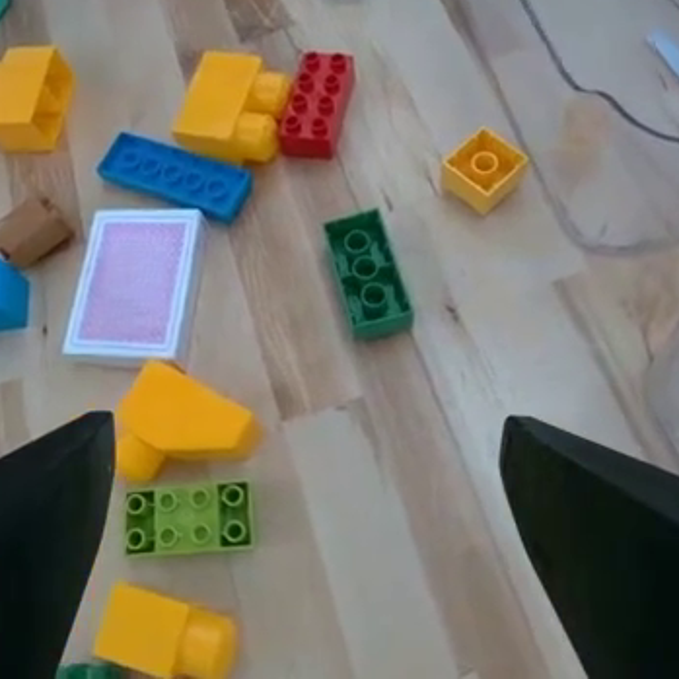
For the green brick @ (378, 310), the width is 32 mm.
The estimate for the length of the green brick @ (378, 310) is 69 mm.
Looking through the camera, the green brick @ (378, 310) is about 320 mm away.
The real-world width of the yellow block @ (236, 94) is close to 57 mm.
